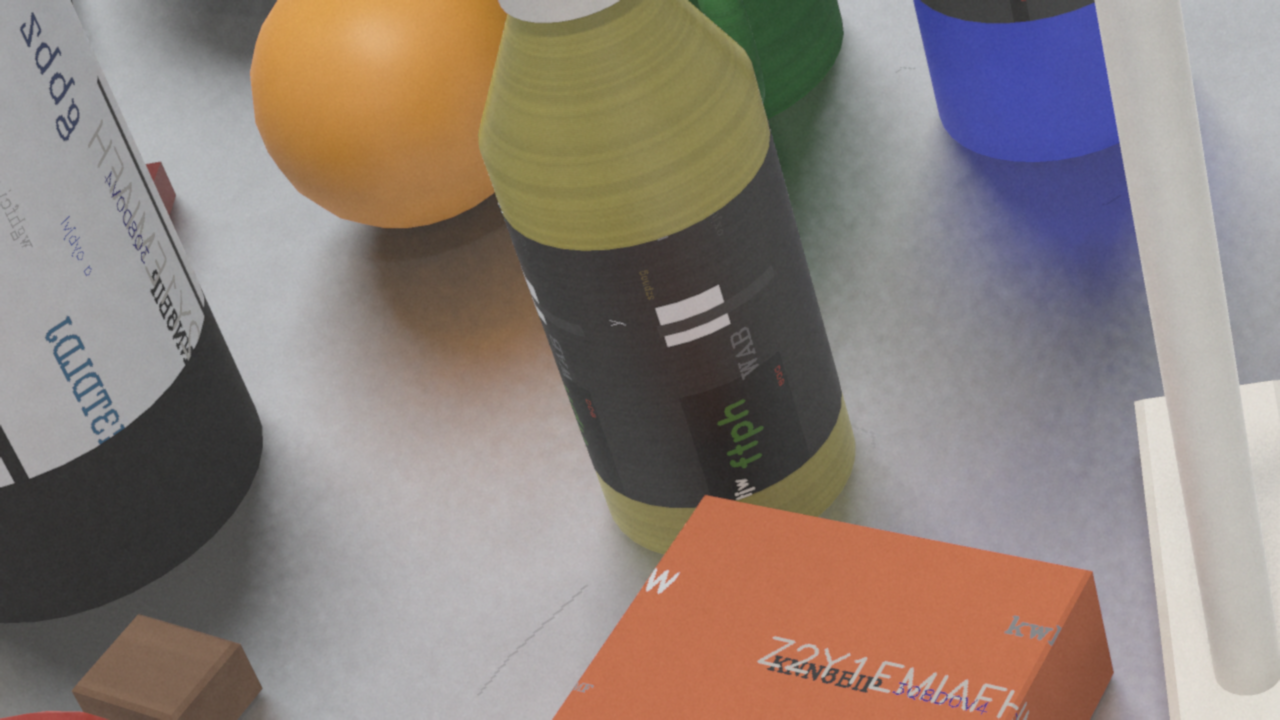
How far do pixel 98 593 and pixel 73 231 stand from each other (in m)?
0.09

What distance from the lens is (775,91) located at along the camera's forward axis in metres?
0.68

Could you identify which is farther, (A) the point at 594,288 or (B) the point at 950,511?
(B) the point at 950,511

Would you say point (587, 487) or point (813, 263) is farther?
point (813, 263)

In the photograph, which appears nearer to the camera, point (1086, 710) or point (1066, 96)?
point (1086, 710)

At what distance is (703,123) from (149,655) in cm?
16.6

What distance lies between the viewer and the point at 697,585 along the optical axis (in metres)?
0.52

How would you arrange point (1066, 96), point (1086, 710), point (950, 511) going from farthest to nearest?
point (1066, 96), point (950, 511), point (1086, 710)

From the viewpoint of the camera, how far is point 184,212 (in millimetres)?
722

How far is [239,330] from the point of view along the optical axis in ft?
2.21

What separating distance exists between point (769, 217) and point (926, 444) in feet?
0.25

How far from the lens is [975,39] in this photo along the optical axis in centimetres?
62.6

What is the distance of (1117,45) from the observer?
1.314ft

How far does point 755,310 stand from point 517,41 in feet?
0.24

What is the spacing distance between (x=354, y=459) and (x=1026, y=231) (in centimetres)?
16.4

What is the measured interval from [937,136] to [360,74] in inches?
5.56

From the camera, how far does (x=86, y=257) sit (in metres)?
0.57

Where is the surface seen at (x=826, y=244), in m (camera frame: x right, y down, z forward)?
(0.044, -0.027, 0.640)

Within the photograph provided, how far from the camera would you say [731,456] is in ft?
1.80

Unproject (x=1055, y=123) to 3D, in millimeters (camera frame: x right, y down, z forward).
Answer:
(98, -56, 635)

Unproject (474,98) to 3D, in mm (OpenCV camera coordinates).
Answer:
(-40, -63, 649)

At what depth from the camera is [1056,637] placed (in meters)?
0.49

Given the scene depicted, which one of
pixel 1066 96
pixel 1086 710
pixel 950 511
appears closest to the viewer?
pixel 1086 710
